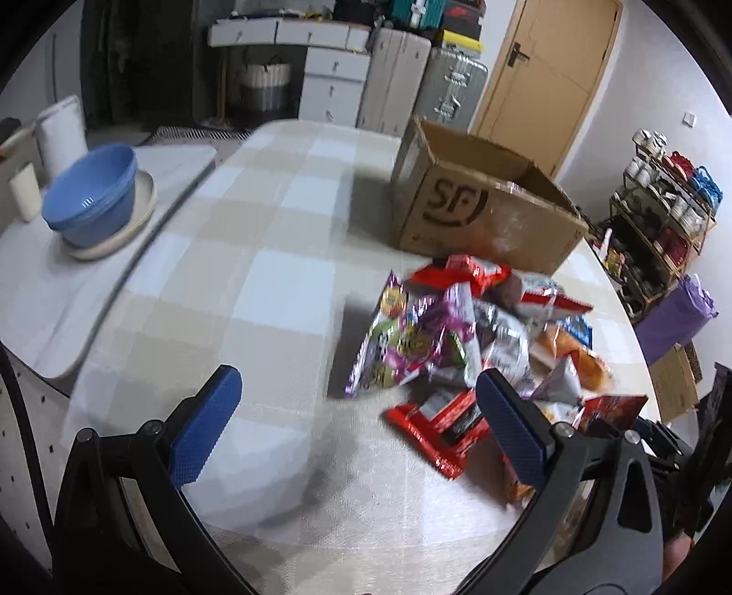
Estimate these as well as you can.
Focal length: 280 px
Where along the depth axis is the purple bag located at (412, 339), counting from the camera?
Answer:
Roughly 193 millimetres.
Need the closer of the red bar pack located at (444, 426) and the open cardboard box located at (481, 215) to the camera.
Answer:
The red bar pack.
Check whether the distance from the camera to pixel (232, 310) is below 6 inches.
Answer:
No.
